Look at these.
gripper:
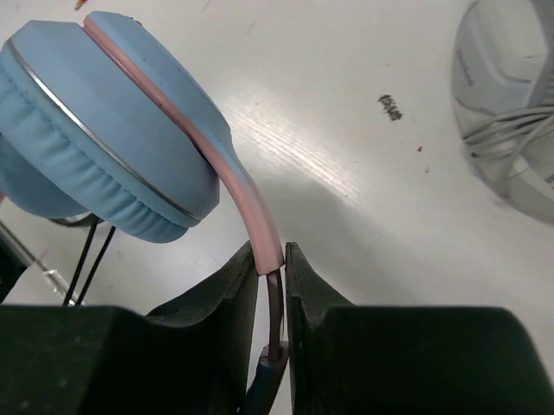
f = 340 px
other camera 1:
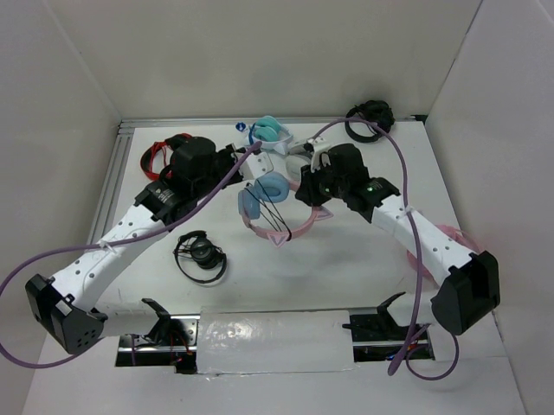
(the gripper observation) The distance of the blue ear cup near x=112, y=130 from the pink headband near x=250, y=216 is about 5 centimeters.
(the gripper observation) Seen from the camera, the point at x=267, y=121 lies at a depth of 35 centimeters.
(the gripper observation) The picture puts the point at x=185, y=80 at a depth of 11 centimeters.
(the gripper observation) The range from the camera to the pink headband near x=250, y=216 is 11 centimeters.
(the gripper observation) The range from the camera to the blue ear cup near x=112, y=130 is 10 centimeters.
